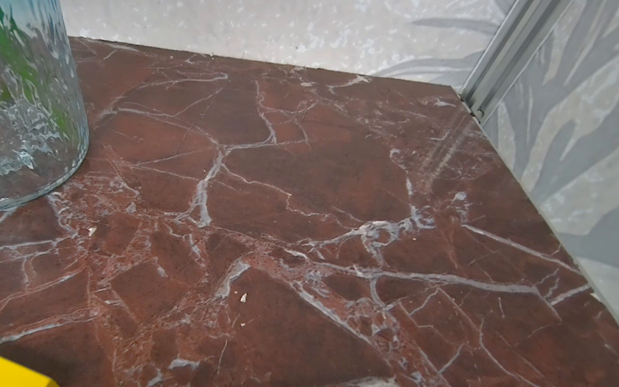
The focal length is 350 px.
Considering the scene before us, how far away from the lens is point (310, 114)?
0.35 metres

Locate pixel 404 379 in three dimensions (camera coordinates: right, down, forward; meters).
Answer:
(0.050, 0.095, 0.193)

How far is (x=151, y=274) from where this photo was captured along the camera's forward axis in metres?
0.19

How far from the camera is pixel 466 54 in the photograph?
0.49 meters

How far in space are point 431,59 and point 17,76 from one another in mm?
441

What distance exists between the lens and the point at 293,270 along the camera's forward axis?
22.0cm

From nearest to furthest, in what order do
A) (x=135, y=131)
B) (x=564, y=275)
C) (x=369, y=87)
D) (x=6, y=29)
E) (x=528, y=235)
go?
(x=6, y=29)
(x=135, y=131)
(x=564, y=275)
(x=528, y=235)
(x=369, y=87)

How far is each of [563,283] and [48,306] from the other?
1.106ft

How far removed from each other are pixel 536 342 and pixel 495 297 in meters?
0.03

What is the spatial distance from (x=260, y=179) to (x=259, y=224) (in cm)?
4.3

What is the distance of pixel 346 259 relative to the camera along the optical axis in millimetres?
239

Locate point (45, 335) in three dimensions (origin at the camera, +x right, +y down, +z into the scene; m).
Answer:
(-0.133, 0.066, 0.147)

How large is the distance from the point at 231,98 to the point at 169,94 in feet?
0.19

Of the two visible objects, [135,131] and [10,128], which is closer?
[10,128]

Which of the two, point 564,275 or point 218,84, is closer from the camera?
point 564,275

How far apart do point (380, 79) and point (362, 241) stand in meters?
0.23

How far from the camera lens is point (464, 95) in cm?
50.6

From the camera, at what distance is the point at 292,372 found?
0.17 m

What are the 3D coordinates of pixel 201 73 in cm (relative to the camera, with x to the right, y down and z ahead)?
(-11.1, -11.2, 35.1)

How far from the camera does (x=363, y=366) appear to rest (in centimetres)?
19.0

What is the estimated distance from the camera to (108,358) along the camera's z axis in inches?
5.90

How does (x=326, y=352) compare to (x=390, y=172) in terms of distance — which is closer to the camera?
(x=326, y=352)

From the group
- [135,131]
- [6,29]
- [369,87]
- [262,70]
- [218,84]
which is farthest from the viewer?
[369,87]
